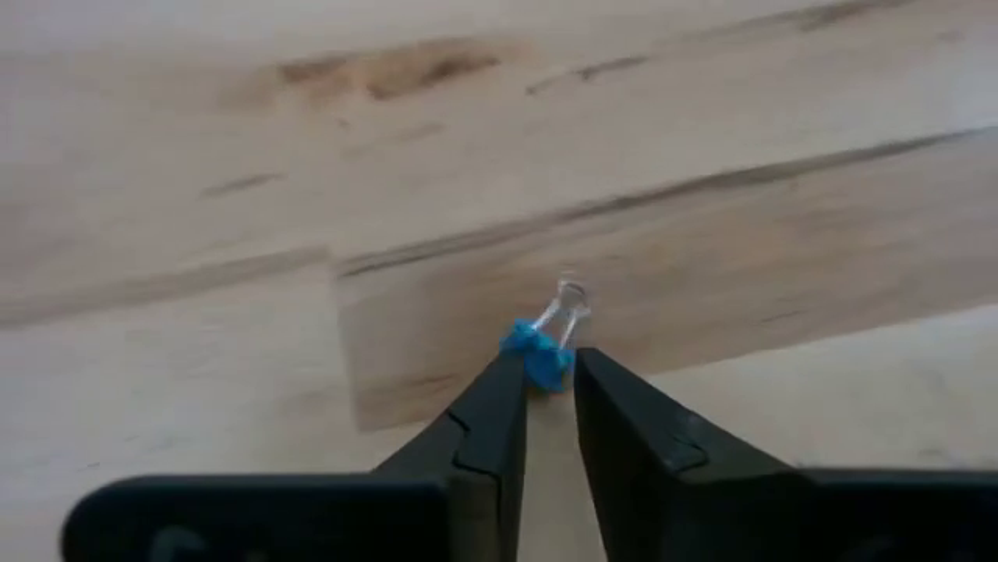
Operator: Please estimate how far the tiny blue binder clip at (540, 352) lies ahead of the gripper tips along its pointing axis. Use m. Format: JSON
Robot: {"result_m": 0.005}
